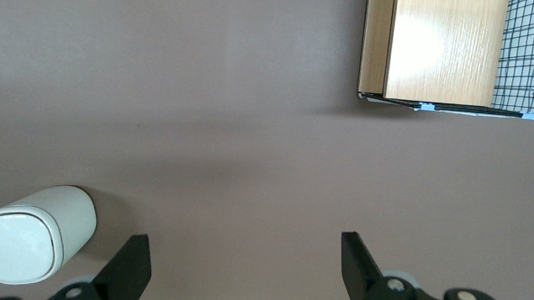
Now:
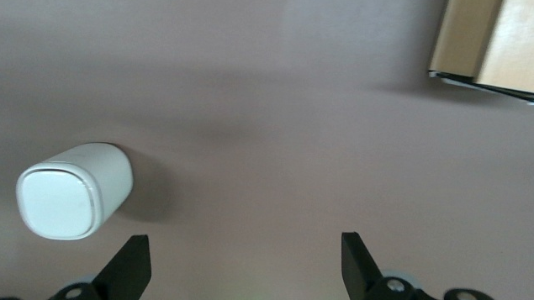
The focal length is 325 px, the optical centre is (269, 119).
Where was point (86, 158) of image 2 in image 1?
[48, 200]
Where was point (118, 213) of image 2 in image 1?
[80, 253]
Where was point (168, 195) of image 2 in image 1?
[132, 231]
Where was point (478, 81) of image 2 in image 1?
[386, 96]
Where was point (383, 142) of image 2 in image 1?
[327, 160]
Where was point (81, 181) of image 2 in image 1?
[42, 223]
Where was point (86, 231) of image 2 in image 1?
[45, 273]
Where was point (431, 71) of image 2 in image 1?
[359, 93]
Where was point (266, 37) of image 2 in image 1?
[211, 75]
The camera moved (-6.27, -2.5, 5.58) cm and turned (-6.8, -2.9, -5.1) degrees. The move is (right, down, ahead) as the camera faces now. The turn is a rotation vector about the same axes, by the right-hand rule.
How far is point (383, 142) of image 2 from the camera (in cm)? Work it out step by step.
Match in image 1: (327, 160)
Lens distortion: small
Corrected for the turn = (327, 160) rotated by (6.8, 2.9, 5.1) degrees = (341, 127)
Disparity in x = 341 - 383 = -42 px
Pixels from centre = 341 - 269 = 72 px
Depth = (focal length * move right - pixels from centre * move ahead) / disparity = (325 * (-6.27) - 72 * 5.58) / (-42) = (-2037.75 - 401.76) / (-42) = -2439.51 / (-42) = 58.1 cm
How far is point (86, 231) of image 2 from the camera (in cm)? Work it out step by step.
Match in image 1: (45, 273)
Lens distortion: small
Corrected for the turn = (45, 273) rotated by (6.8, 2.9, 5.1) degrees = (67, 206)
Disparity in y = 206 - 231 = -25 px
Pixels from centre = 206 - 119 = 87 px
Depth = (focal length * move down - pixels from centre * move ahead) / disparity = (325 * (-2.5) - 87 * 5.58) / (-25) = (-812.5 - 485.46) / (-25) = -1297.96 / (-25) = 51.9 cm
